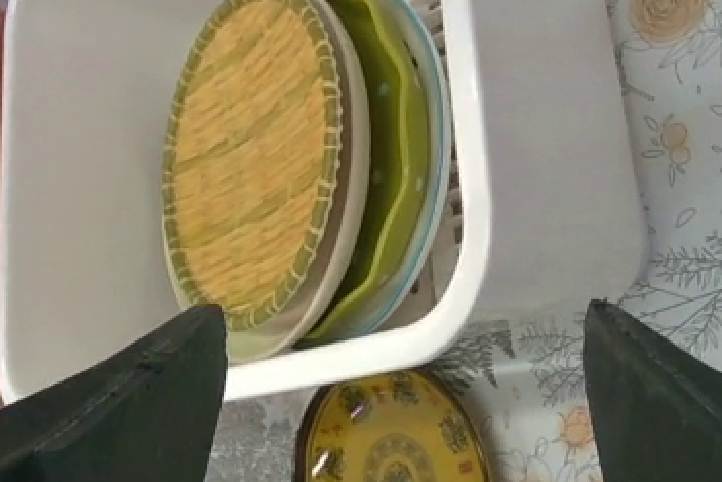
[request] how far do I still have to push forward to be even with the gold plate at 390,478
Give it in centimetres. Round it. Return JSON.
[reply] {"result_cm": 10}
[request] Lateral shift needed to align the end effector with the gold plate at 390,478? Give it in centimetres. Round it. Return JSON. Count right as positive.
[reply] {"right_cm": -1}
